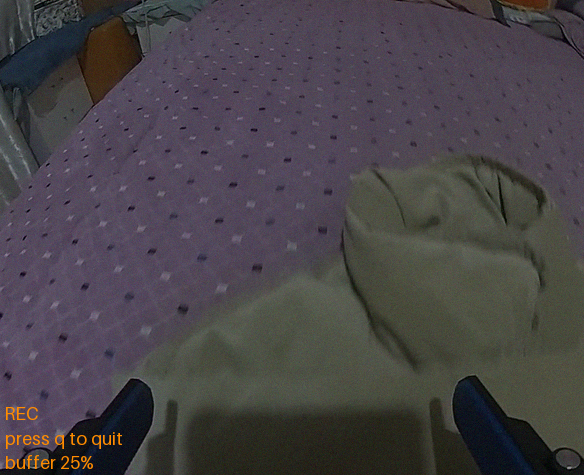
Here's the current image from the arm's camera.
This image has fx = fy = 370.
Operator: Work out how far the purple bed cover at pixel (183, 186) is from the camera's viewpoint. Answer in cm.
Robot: 39.0 centimetres
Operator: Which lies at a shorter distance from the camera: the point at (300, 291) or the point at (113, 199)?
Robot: the point at (300, 291)
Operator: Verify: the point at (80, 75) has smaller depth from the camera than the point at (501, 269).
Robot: no
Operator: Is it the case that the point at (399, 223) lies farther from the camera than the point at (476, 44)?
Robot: no
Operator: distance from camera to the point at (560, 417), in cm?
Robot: 18.0 centimetres
